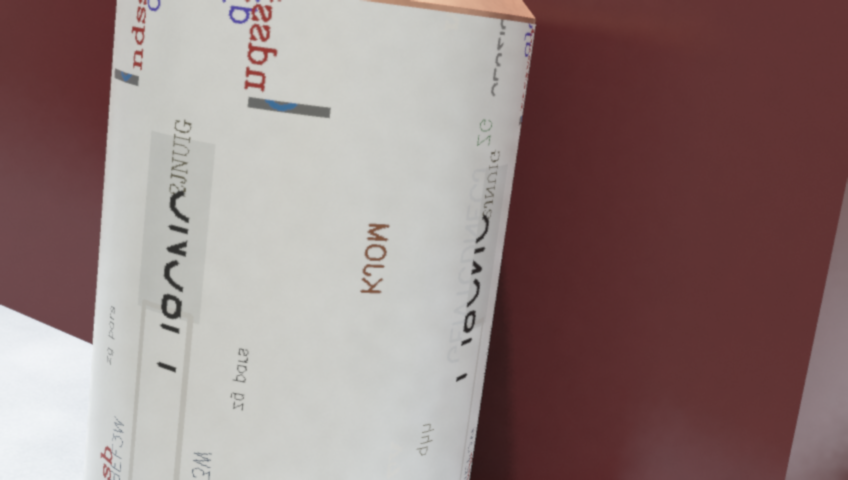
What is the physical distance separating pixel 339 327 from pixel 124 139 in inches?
1.88

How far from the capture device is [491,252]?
19.3 cm

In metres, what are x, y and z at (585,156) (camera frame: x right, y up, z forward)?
(0.032, 0.017, 0.217)

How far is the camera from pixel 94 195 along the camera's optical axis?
1.014 feet

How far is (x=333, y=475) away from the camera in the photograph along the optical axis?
0.179 m

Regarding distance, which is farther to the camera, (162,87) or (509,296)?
(509,296)

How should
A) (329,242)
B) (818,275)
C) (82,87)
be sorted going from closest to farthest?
(329,242), (818,275), (82,87)

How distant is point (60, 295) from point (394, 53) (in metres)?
0.192

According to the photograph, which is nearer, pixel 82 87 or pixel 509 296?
pixel 509 296

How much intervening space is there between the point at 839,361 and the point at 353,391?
99 millimetres

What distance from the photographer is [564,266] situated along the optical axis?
222mm

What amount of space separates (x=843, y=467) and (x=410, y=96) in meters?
0.135

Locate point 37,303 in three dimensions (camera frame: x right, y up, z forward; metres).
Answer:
(-0.116, -0.019, 0.330)

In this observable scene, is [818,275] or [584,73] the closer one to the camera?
[818,275]

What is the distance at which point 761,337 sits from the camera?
0.199 meters

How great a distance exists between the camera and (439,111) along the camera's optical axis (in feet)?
0.565

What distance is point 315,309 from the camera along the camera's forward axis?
172 mm

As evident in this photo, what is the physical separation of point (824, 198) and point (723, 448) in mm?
50

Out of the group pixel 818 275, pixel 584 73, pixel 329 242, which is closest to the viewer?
pixel 329 242

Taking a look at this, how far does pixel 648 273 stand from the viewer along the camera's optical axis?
8.32 inches

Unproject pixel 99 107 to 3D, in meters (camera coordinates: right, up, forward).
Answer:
(-0.090, 0.037, 0.304)

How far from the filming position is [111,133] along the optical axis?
187 millimetres

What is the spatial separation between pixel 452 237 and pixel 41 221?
186 millimetres
